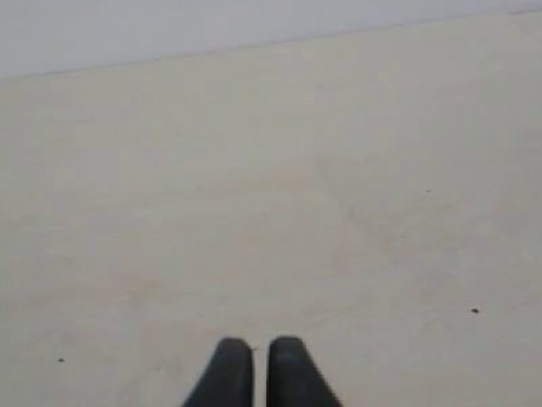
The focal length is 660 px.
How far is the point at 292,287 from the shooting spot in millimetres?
379

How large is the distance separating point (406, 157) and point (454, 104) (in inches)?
3.61

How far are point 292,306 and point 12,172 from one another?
261 millimetres

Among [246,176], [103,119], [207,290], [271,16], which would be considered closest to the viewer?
[207,290]

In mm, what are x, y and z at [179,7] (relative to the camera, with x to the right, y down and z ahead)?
(-88, -189, 644)

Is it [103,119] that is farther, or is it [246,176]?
[103,119]

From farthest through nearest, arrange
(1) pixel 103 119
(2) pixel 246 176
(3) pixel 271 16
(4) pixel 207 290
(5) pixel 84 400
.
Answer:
(3) pixel 271 16
(1) pixel 103 119
(2) pixel 246 176
(4) pixel 207 290
(5) pixel 84 400

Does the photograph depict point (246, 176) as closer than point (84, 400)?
No

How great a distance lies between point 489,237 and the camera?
40.4 cm

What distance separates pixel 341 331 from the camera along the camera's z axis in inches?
13.70

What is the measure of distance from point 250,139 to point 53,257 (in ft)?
0.591

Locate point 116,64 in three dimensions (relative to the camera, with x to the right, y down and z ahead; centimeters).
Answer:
(-15.3, -13.8, 66.3)

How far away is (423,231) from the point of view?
413mm

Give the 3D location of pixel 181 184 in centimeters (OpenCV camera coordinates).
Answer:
(-6.4, -1.4, 47.6)

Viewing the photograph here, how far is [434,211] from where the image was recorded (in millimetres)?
428

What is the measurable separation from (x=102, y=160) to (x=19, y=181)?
61 millimetres

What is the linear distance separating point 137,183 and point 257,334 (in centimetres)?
17.8

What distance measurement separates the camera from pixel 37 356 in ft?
1.147

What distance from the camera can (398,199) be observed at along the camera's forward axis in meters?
0.442

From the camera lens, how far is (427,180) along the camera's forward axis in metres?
0.458

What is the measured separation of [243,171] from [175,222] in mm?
72

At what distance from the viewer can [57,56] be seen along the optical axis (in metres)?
0.651
